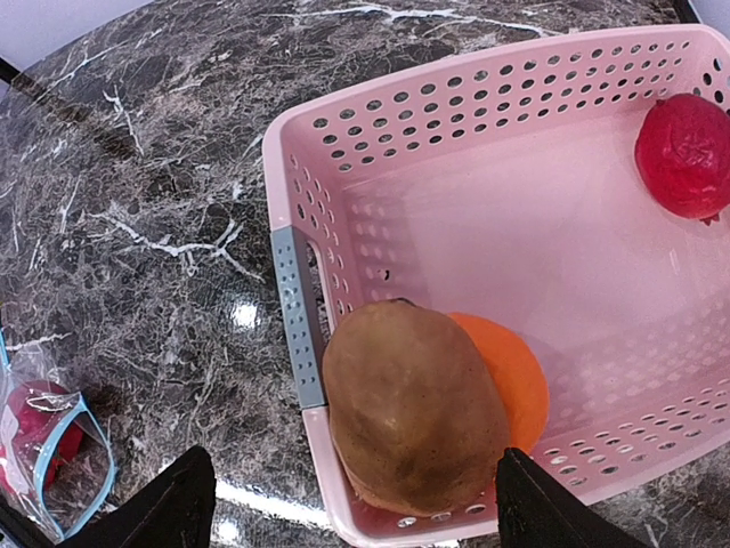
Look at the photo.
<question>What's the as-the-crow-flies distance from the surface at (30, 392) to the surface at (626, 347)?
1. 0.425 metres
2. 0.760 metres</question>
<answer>1. 0.425 metres</answer>
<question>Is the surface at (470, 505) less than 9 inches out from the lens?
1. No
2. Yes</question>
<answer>2. Yes</answer>
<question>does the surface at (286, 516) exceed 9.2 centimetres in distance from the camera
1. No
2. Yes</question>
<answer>2. Yes</answer>
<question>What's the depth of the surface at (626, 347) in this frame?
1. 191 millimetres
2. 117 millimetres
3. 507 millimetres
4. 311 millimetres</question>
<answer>1. 191 millimetres</answer>
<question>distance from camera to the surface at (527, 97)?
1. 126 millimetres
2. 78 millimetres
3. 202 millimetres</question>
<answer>3. 202 millimetres</answer>
